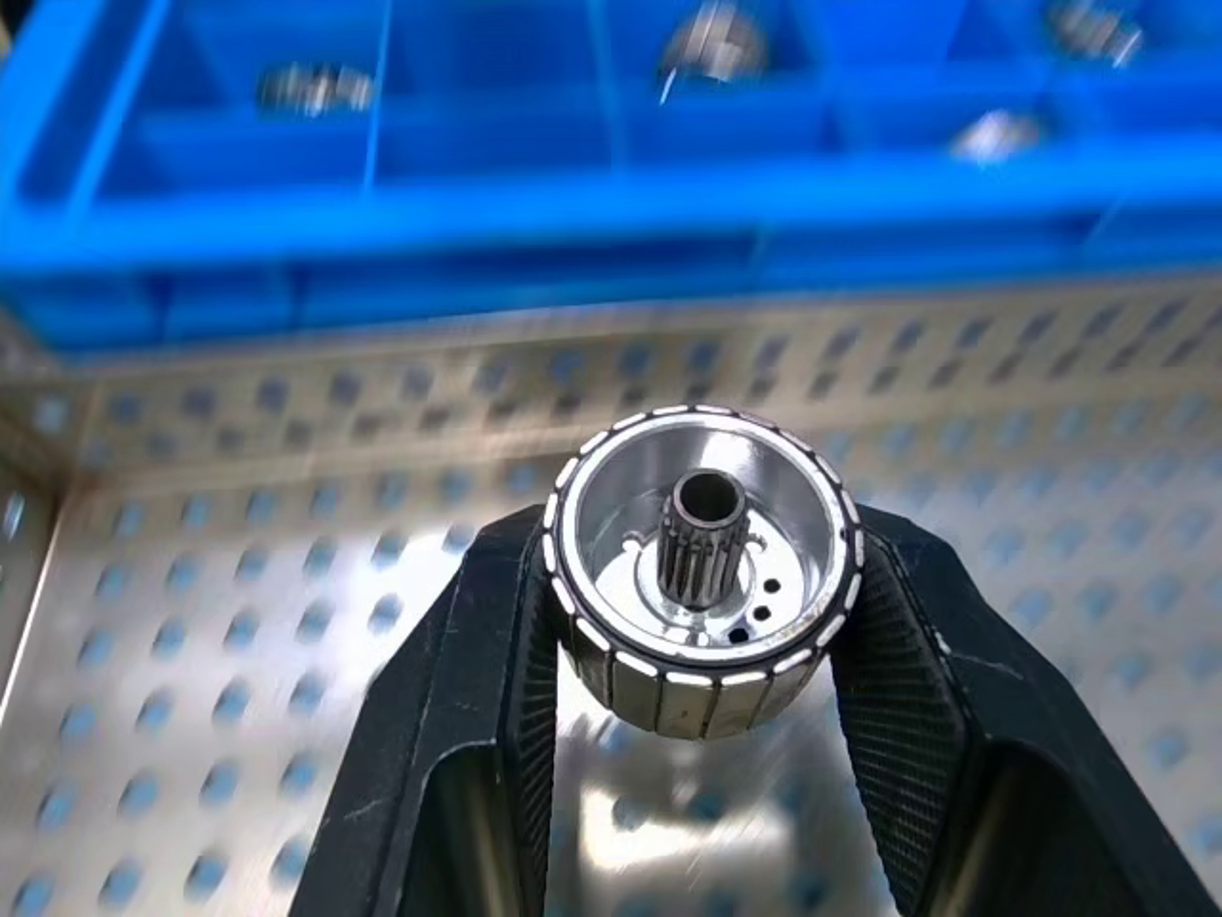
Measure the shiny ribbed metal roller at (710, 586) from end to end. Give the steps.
True span ≈ 3.8 cm
Edge pixels: (678, 408), (737, 733)
Span in pixels = √((737 - 678)² + (733 - 408)²) = 330 px
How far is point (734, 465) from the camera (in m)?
0.091
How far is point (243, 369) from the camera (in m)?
0.138
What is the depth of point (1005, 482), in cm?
16.0
